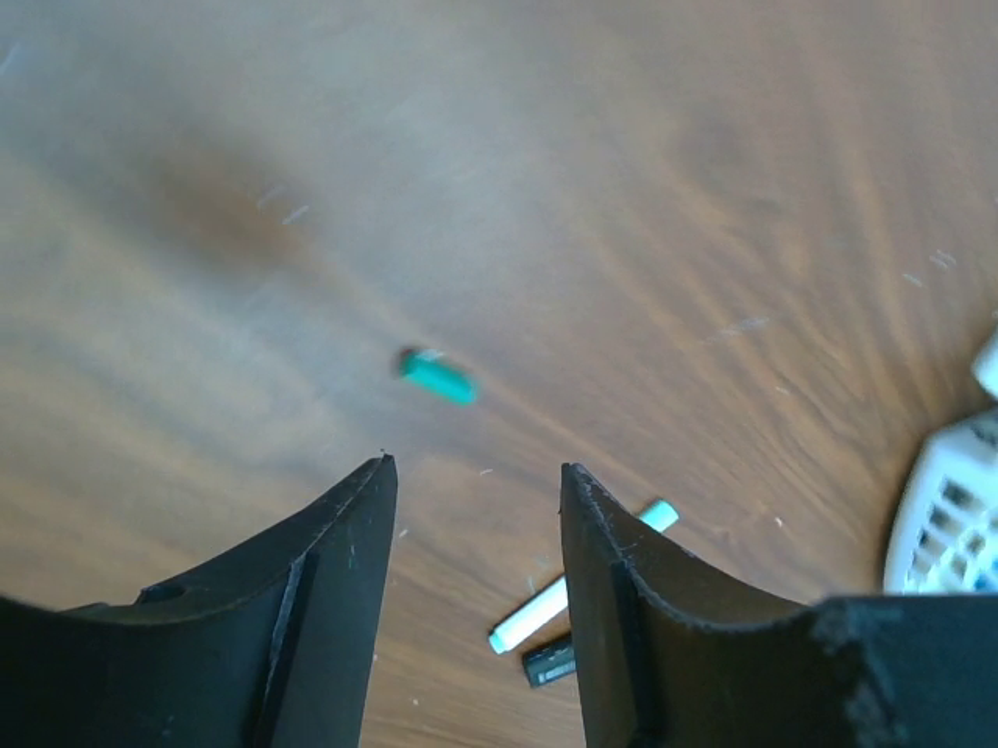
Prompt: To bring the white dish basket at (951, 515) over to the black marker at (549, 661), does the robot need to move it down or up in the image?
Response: down

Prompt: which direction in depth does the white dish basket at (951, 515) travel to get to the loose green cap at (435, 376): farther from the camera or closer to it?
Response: closer

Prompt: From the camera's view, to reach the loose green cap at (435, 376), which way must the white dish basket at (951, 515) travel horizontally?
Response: left

